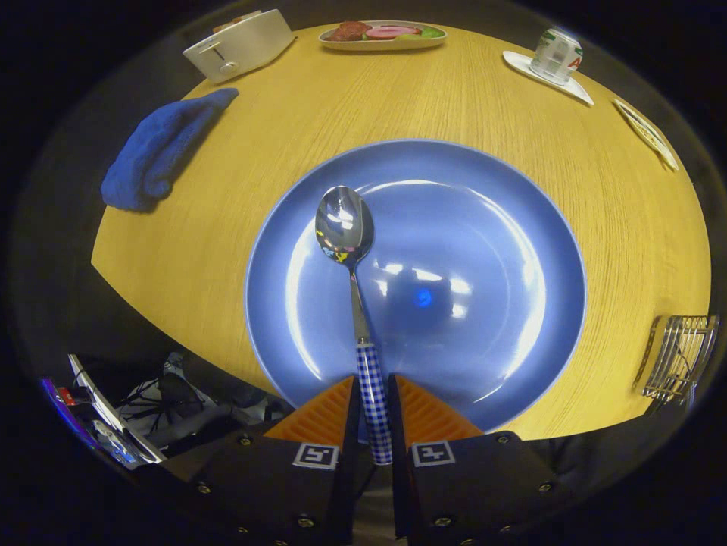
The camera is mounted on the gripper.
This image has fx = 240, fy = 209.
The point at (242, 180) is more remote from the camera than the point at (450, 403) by 2.4 inches.
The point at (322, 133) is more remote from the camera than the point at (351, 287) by 1.3 inches.
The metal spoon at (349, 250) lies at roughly 5.6 inches from the camera.
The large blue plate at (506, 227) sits 5.2 inches from the camera.
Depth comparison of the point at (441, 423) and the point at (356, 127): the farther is the point at (356, 127).
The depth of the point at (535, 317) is 4.8 inches.
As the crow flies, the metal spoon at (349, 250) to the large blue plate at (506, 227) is 3.9 inches.
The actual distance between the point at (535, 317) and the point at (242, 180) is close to 10.2 inches.
